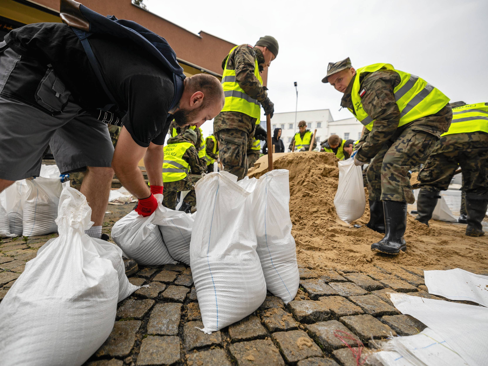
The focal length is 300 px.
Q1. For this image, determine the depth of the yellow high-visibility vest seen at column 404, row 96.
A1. 70.7 inches

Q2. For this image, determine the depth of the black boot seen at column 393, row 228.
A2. 67.1 inches

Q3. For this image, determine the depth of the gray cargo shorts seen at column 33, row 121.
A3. 40.5 inches

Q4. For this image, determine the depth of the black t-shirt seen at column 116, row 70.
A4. 41.3 inches

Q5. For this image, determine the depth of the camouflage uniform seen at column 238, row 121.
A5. 89.7 inches

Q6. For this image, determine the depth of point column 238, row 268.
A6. 40.6 inches

